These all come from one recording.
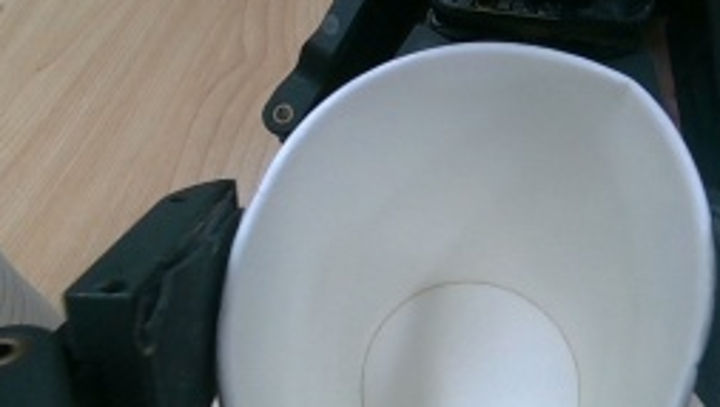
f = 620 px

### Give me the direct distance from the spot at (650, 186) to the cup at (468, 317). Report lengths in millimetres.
49 mm

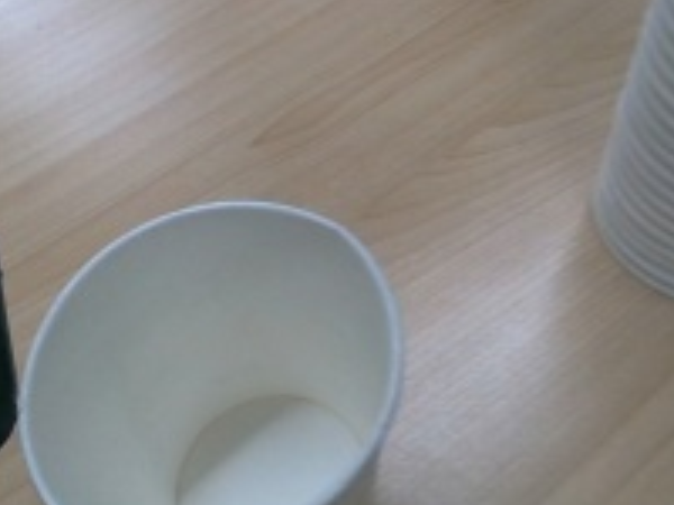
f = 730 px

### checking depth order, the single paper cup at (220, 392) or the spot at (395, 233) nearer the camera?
the single paper cup at (220, 392)

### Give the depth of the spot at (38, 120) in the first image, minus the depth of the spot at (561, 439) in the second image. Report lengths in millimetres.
124 mm

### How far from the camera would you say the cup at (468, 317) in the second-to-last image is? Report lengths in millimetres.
124 mm

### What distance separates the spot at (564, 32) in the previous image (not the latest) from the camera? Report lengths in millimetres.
127 mm

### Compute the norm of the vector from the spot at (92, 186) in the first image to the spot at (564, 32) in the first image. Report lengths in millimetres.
235 mm

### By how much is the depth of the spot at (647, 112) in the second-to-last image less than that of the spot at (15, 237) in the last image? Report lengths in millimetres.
174 mm

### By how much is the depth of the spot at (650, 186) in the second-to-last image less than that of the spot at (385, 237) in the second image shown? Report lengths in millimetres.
157 mm

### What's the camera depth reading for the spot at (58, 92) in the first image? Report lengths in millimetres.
336 mm

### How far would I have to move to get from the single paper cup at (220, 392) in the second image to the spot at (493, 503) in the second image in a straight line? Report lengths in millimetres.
80 mm

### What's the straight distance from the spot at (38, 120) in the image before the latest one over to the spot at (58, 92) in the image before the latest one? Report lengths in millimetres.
21 mm

